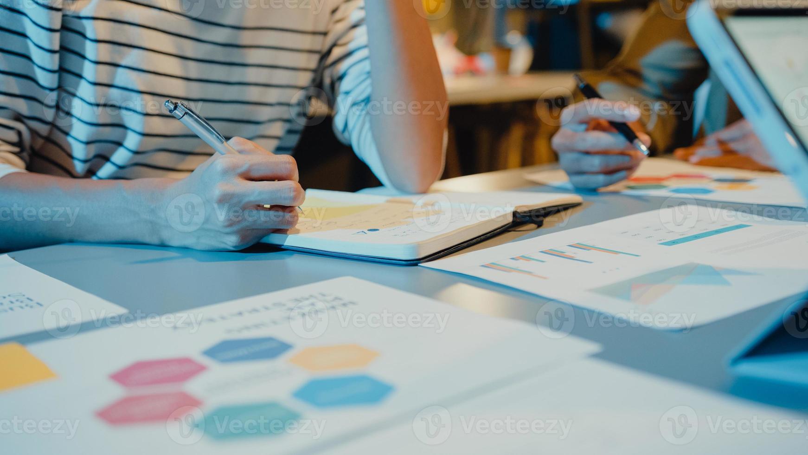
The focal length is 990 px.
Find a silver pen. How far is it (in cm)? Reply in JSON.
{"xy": [202, 128], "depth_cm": 74.1}
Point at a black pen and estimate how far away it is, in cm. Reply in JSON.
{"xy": [616, 125], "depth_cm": 95.4}
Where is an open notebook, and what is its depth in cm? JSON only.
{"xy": [411, 221], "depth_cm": 76.1}
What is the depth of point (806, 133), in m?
0.524
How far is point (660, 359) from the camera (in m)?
0.528
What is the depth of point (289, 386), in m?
0.509
